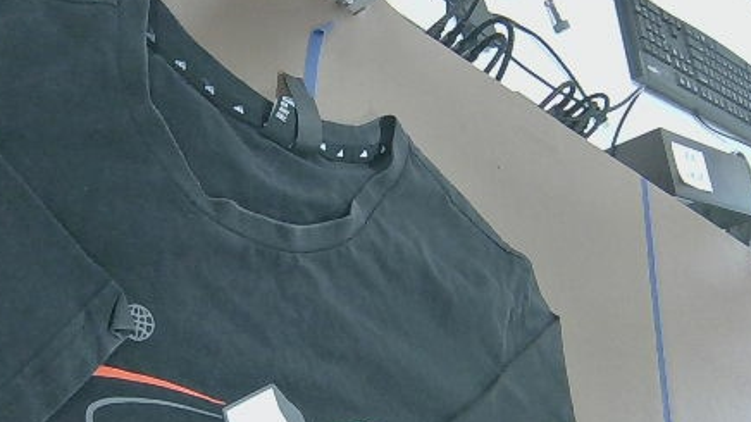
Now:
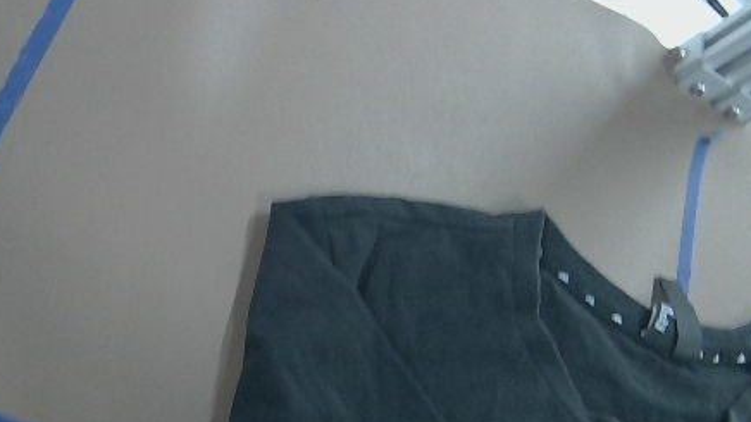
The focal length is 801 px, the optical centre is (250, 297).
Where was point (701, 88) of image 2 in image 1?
out of view
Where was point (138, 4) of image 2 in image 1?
out of view
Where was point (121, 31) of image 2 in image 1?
out of view
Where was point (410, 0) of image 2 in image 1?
out of view
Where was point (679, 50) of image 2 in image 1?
out of view
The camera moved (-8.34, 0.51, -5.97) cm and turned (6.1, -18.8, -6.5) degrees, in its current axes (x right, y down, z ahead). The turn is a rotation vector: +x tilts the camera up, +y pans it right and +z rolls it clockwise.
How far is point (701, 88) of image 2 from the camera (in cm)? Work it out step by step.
In image 1: out of view, so can't triangulate
Depth ≈ 53.7 cm
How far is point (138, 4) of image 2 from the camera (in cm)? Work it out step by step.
In image 1: out of view, so can't triangulate
Depth ≈ 41.4 cm
